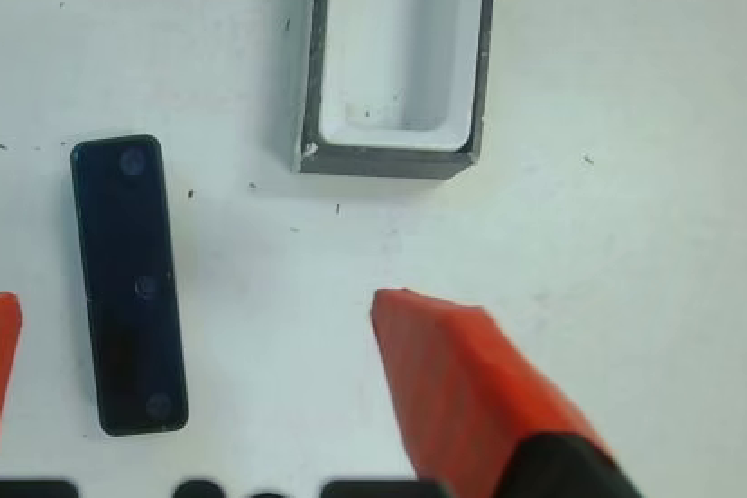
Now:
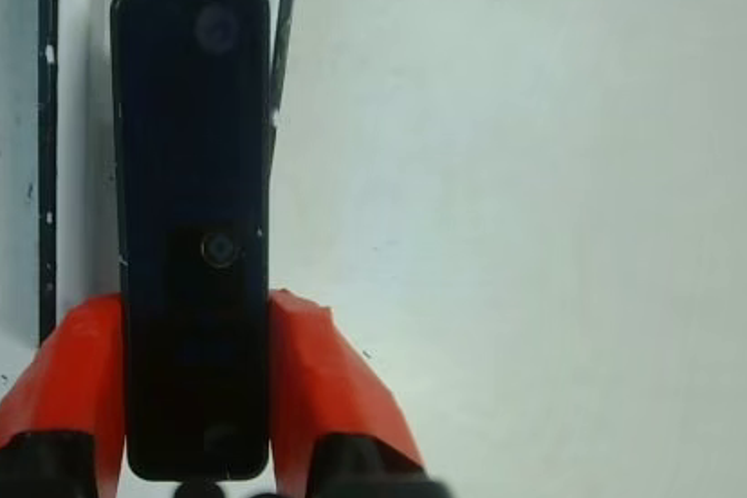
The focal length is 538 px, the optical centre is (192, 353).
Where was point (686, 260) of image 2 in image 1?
out of view
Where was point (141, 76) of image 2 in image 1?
moved
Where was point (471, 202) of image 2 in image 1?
[669, 22]
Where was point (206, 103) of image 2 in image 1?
moved
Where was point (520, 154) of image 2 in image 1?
out of view
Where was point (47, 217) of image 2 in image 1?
out of view
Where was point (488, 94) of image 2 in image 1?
out of view
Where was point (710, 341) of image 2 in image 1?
out of view
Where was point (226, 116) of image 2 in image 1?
moved
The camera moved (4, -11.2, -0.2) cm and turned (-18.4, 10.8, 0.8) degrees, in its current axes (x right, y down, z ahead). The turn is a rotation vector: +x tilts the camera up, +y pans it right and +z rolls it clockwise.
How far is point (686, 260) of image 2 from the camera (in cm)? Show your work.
Same point in image 1: out of view, so can't triangulate
Estimated depth ~ 16.1 cm
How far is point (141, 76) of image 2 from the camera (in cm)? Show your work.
Same point in image 1: it moved, so can't triangulate
Estimated depth ~ 9.7 cm
